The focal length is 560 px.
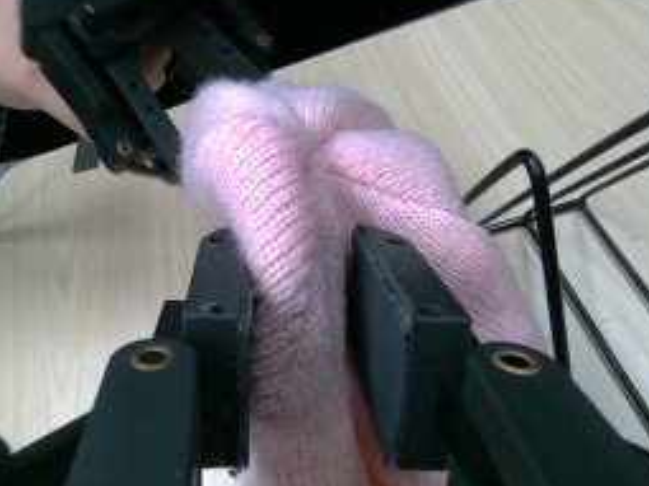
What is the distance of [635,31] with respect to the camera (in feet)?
1.297

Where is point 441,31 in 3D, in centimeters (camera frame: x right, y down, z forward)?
(8.7, -16.0, 43.0)

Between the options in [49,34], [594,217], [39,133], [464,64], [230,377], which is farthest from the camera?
[39,133]

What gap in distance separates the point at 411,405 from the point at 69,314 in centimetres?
31.7

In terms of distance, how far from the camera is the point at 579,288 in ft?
0.983

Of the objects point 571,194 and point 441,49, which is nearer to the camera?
point 571,194

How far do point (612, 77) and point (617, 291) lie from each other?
0.156 m

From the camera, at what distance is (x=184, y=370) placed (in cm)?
6.5

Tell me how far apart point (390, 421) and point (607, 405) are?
8.82 inches

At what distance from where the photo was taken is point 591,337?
0.285 m

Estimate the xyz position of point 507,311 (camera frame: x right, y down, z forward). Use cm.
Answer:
(3.6, 1.4, 11.6)

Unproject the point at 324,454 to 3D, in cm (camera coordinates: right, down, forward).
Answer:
(0.0, 3.3, 8.8)

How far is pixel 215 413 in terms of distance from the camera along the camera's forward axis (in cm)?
7.5

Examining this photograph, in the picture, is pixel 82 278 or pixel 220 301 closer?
pixel 220 301

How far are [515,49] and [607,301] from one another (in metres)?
0.199

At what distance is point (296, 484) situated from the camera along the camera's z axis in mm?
88

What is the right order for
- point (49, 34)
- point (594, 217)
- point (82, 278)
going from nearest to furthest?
point (49, 34)
point (594, 217)
point (82, 278)

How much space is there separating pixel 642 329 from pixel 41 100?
29.7 cm

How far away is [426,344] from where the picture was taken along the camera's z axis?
0.075 meters

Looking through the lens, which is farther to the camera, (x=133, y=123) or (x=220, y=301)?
(x=133, y=123)

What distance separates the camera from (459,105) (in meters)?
0.382

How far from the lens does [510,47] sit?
40.7cm

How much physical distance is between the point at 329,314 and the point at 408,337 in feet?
0.058
